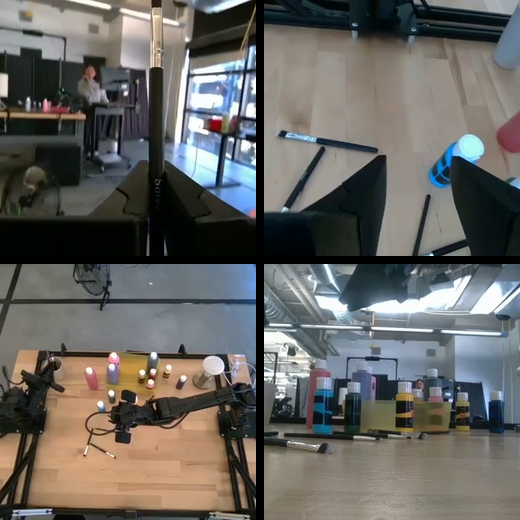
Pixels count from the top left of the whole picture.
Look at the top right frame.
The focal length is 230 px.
From the lens, the small blue white-capped bottle at (442, 169) is about 275 millimeters away.
In the tool frame, the up-or-down offset from the tool line to the small blue white-capped bottle at (442, 169) is 89 millimeters down.
In the left-right direction, the small blue white-capped bottle at (442, 169) is displaced from the claw by 40 millimeters right.
